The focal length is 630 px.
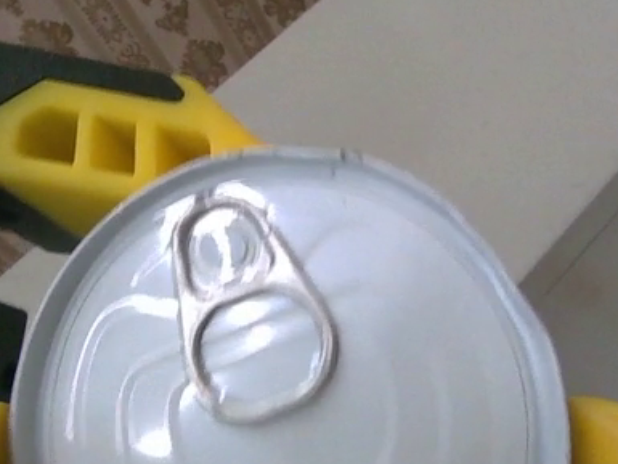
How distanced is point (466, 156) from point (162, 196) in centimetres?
17.2

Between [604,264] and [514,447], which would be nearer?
[514,447]

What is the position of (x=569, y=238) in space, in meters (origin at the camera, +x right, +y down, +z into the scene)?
(0.085, 0.002, 0.211)

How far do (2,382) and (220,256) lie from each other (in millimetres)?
86

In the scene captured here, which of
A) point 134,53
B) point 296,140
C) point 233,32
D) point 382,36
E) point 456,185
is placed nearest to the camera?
point 456,185

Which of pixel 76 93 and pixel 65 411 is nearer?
pixel 65 411

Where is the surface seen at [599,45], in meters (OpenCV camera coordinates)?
(0.116, -0.075, 0.252)

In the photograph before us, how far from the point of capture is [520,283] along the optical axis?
20.3cm

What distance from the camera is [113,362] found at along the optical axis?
3.49 inches

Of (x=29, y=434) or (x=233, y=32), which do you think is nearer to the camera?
(x=29, y=434)

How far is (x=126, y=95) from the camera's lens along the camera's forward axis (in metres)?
0.11

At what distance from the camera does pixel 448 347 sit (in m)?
0.08

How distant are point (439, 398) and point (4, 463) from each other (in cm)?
6.2

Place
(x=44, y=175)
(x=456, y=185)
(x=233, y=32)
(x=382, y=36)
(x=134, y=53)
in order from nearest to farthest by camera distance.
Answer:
1. (x=44, y=175)
2. (x=456, y=185)
3. (x=382, y=36)
4. (x=134, y=53)
5. (x=233, y=32)

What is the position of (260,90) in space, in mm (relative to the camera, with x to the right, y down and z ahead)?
(-26, -75, 329)

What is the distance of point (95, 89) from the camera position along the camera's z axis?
0.11 metres

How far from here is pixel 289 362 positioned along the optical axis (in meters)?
0.09

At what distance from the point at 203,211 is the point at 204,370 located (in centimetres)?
2.3

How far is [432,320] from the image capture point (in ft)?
0.28

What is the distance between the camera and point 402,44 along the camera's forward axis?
1.000ft

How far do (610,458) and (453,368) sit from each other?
0.02 meters

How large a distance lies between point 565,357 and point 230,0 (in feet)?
2.09

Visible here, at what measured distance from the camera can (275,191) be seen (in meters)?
0.09
